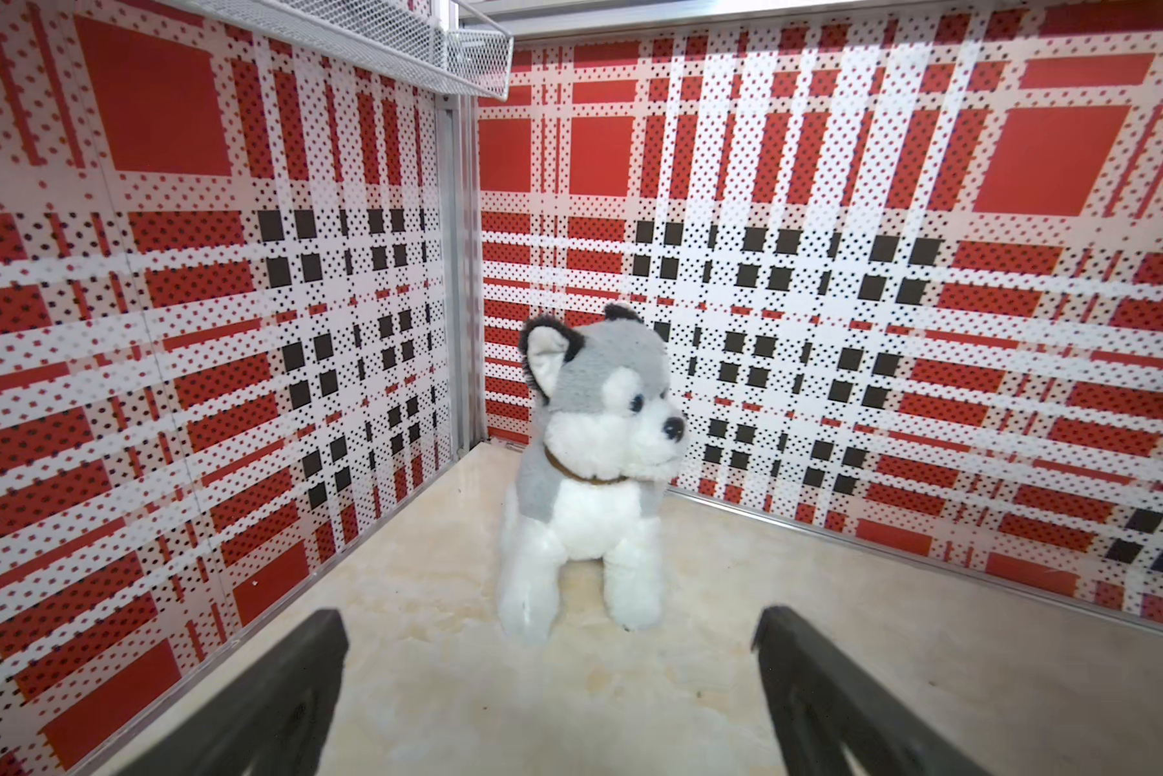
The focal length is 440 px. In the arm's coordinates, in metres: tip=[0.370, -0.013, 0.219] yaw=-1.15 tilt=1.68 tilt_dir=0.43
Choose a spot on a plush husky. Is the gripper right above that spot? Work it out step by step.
Plush husky: at (592, 485)
Going straight down, the gripper lands: below the picture
Gap right in the picture ≈ 0.036 m
Gap up in the picture ≈ 0.204 m
Picture right, in the arm's axes = (cos(yaw), sin(yaw)) = (cos(-1.15), sin(-1.15)) = (0.408, -0.913)
Picture up, in the arm's axes = (-sin(yaw), cos(yaw)) = (0.913, 0.408)
Move = gap right · picture right + gap up · picture up = 0.036 · (0.408, -0.913) + 0.204 · (0.913, 0.408) = (0.201, 0.050) m
Target = tip + move = (0.370, -0.013) + (0.201, 0.050) = (0.571, 0.037) m
Distance to move = √(0.201² + 0.050²) = 0.207 m
Lined up (within 0.02 m)? 0.207 ≥ 0.02, so no
